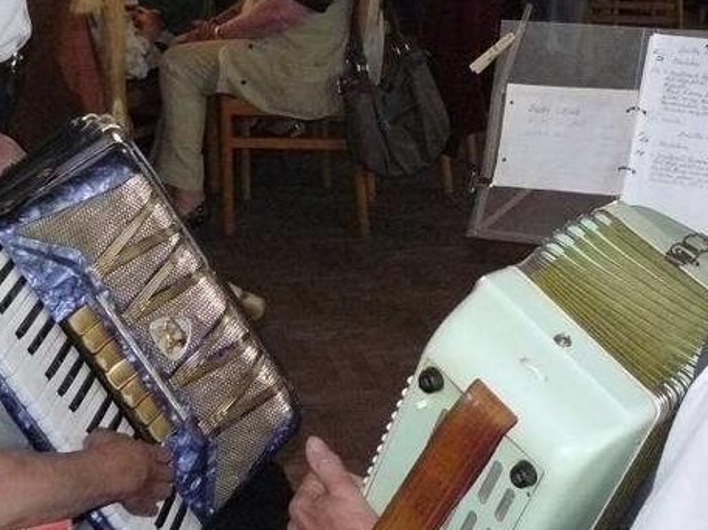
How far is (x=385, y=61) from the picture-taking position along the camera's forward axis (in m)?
4.54

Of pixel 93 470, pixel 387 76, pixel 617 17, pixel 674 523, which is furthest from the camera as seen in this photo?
pixel 617 17

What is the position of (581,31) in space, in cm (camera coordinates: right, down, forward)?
(34, -35, 247)

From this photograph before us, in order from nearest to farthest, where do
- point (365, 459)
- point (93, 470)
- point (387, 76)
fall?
1. point (93, 470)
2. point (365, 459)
3. point (387, 76)

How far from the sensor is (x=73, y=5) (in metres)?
3.26

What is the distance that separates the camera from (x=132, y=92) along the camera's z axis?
16.3 feet

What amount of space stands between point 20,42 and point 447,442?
1.77 metres

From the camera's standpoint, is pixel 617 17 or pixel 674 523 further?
pixel 617 17

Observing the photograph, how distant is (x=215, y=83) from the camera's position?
15.4 ft

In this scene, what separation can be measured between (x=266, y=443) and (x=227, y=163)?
2839mm

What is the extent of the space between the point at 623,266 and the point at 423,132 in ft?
9.93

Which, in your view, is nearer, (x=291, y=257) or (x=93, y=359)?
(x=93, y=359)

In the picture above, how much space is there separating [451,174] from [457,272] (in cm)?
77

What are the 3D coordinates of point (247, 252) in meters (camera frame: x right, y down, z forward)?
(-0.31, -0.04, 4.74)

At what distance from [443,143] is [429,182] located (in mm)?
806

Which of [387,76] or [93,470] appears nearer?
[93,470]

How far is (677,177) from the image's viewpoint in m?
2.32

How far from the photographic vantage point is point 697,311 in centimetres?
154

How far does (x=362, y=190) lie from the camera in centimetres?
481

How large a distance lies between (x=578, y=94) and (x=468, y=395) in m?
1.25

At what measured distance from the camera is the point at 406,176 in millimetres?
4750

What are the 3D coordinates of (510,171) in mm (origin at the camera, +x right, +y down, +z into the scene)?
(240, -143, 2520)

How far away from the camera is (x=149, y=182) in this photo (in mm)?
1847
